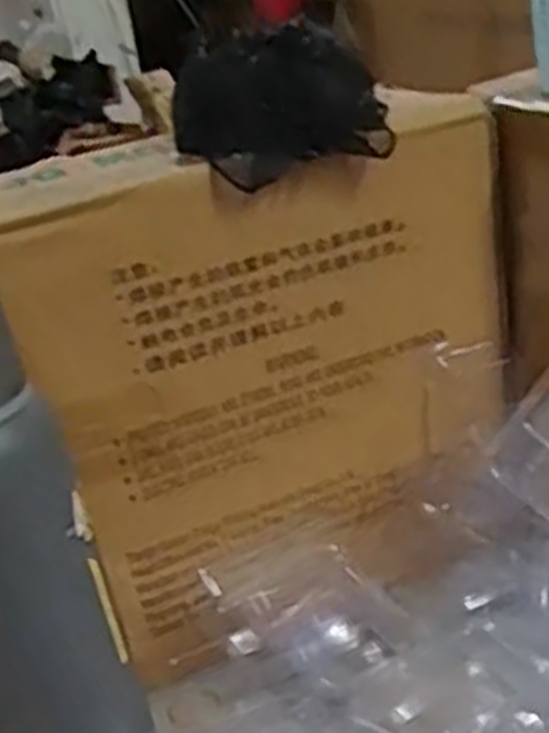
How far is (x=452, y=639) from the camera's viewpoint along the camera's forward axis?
1.785 ft

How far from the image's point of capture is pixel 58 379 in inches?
19.62

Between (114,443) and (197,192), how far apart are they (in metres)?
0.129

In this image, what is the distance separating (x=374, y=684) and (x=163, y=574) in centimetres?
13.3

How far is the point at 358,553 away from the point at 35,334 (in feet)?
0.777

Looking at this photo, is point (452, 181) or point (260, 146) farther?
point (452, 181)

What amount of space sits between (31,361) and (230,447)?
11.8cm

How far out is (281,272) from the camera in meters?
0.539

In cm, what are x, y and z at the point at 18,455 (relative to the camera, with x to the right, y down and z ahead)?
(-10.4, 3.8, 42.5)

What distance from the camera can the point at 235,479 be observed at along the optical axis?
1.849ft

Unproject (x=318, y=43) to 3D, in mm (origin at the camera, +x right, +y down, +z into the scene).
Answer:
(23, -148, 509)

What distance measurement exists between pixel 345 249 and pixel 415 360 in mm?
83

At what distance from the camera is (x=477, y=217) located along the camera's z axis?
58.3cm

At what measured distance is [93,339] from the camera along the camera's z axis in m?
0.502

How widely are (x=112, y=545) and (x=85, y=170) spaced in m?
0.198

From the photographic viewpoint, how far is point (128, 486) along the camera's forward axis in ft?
1.762

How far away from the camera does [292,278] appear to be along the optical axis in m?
0.543

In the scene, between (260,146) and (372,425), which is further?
(372,425)

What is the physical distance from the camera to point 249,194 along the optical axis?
51.9cm

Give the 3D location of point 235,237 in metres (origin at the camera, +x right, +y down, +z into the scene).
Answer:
(-0.018, -0.061, 0.522)
